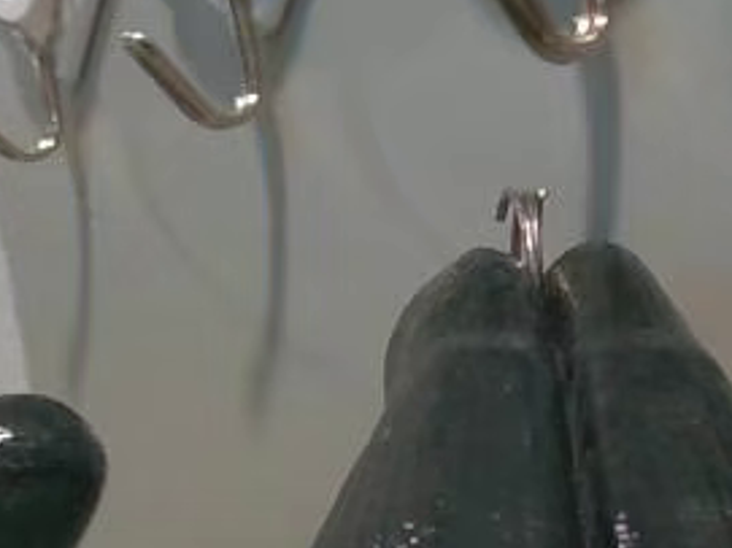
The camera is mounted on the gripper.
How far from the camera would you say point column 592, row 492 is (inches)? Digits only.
2.6

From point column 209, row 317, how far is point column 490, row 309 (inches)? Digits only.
3.8

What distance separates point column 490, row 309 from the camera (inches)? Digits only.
3.5

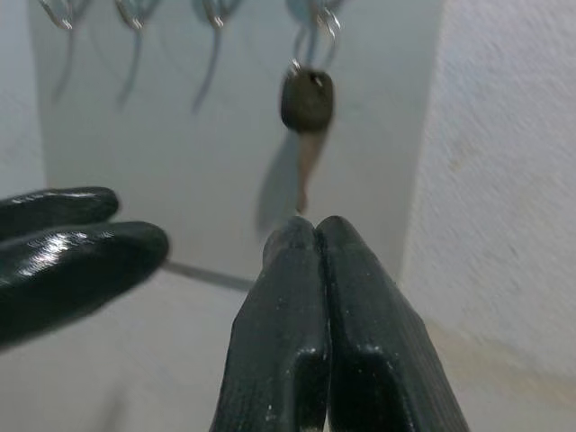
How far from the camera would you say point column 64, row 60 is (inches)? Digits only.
10.4

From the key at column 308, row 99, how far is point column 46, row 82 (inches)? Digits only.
8.8

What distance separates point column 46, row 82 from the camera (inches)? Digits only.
10.9

